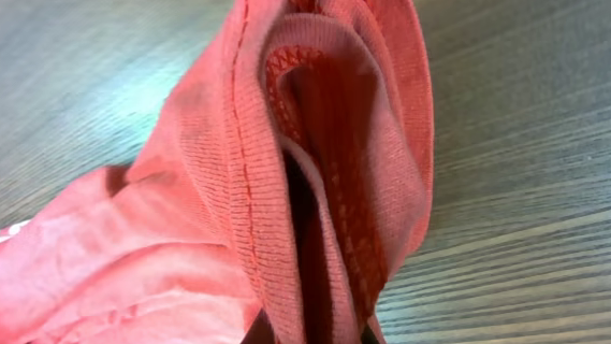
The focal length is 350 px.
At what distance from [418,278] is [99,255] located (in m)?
0.22

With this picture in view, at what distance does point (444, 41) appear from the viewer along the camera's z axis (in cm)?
15.5

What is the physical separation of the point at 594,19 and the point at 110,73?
0.856ft

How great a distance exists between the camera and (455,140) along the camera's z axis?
0.17m

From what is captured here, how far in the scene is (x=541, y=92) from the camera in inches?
5.81

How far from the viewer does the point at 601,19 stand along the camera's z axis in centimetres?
13.3

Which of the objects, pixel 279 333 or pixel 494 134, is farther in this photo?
pixel 494 134

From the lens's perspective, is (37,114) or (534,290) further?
(37,114)

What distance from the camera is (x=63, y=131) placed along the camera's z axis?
0.26 meters

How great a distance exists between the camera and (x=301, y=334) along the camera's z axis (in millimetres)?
67

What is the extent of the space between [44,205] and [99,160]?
0.277 feet

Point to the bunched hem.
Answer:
(319, 187)

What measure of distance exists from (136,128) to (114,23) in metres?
0.07

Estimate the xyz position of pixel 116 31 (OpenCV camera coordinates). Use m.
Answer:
(-0.117, -0.087, 0.217)

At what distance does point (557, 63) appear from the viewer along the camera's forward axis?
142 millimetres

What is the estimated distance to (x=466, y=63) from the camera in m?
0.15

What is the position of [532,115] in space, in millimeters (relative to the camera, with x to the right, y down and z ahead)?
(102, -25, 151)

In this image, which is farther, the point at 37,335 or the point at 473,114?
the point at 37,335
